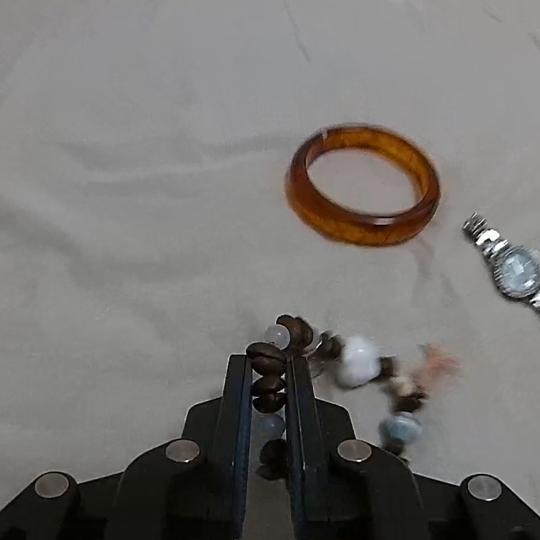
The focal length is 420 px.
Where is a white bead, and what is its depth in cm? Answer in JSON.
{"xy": [359, 363], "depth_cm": 14.0}
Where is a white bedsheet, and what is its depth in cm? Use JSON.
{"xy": [16, 242], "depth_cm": 17.6}
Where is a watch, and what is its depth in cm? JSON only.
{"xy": [519, 273], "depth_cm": 17.4}
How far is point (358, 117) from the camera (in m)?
0.239
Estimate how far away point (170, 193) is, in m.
0.196
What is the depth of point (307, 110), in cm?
24.1
